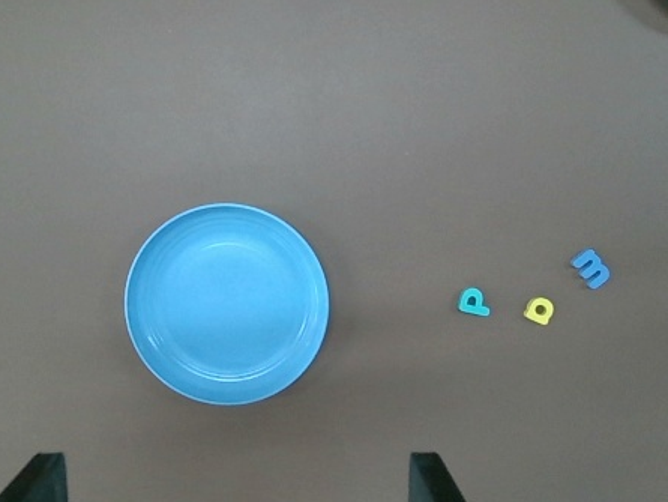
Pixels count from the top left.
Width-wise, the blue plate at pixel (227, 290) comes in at 19.6 cm.
